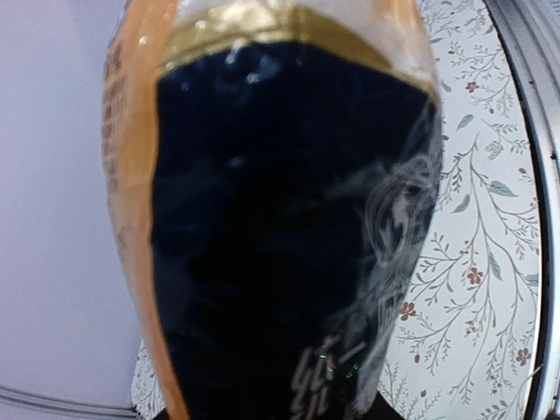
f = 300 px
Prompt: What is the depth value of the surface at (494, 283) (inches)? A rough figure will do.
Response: Around 9 in.

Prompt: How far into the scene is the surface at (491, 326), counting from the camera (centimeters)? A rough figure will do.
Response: About 21 cm from the camera.

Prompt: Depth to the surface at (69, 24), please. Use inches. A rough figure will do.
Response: The depth is 20 in.

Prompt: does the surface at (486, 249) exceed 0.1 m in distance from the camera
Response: Yep

